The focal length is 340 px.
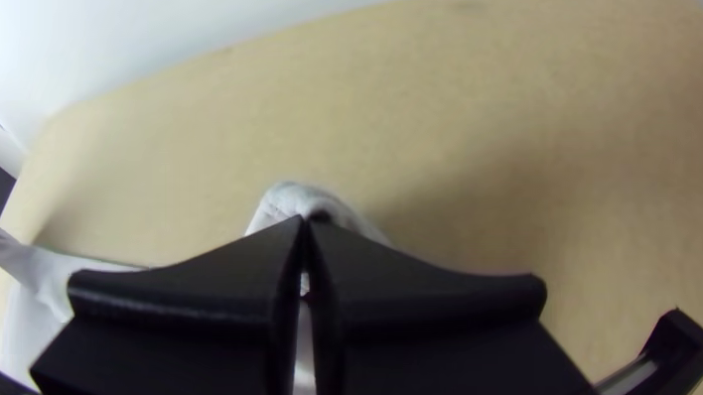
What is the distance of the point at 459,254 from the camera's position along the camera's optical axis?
189 mm

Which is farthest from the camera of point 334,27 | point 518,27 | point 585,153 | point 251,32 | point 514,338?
point 251,32

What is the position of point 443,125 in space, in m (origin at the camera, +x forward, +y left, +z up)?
(0.232, -0.066, 0.049)

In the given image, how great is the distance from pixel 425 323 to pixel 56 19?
2.126ft

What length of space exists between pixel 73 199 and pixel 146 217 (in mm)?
195

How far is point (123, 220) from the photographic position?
0.977 feet

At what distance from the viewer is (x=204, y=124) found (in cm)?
32.8

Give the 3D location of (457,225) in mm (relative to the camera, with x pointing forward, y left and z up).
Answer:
(197, -63, -18)

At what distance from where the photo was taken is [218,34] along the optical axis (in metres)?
0.403

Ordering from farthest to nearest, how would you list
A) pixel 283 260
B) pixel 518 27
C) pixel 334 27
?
pixel 334 27 → pixel 518 27 → pixel 283 260

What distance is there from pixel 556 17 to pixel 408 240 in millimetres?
243

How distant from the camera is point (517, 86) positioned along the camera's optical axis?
0.735 ft

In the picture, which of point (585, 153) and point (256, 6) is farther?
point (256, 6)

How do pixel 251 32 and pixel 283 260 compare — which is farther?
pixel 251 32

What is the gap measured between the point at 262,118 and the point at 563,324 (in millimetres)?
287

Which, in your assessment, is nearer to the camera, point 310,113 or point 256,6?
point 310,113

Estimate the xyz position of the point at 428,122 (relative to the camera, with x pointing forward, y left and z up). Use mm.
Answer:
(238, -56, 52)

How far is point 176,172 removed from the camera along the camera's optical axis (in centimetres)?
30.5

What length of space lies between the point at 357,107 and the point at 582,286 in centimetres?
21.0

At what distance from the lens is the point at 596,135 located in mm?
186

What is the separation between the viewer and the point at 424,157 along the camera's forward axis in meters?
0.226

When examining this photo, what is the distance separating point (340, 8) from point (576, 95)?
0.961 feet

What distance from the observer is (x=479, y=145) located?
216mm
